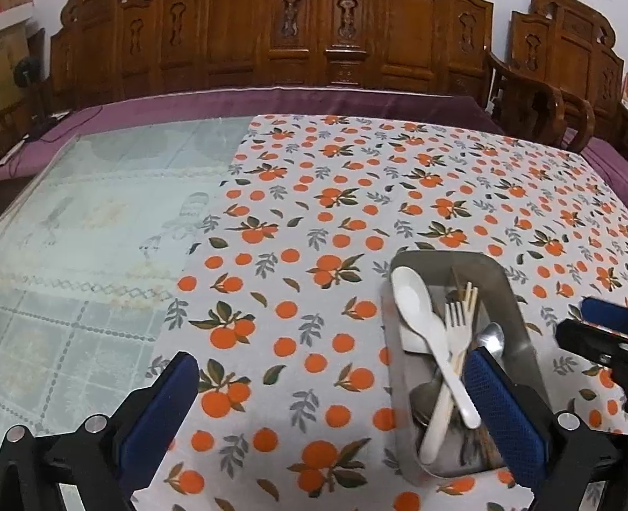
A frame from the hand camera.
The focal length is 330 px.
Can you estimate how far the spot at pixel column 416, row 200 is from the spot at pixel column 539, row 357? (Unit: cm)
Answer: ~27.5 centimetres
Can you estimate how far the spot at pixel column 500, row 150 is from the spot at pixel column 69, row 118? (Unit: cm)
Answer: ~170.6 centimetres
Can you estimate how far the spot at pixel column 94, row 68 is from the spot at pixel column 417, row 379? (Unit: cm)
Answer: ~175.8 centimetres
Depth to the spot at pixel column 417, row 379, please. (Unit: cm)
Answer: 26.9 centimetres from the camera.
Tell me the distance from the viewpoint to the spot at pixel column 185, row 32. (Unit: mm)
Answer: 1080 millimetres, roughly.
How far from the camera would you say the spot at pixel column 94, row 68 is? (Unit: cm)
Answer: Its depth is about 113.6 centimetres.
